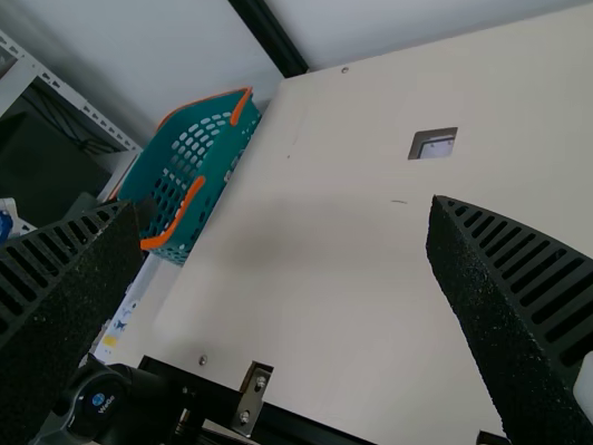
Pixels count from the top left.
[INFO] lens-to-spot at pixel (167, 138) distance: 101.3cm
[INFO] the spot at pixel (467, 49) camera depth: 65.1cm
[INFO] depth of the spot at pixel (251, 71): 101.8cm
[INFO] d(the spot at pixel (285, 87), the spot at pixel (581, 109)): 56.4cm
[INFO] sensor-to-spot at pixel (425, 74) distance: 67.6cm
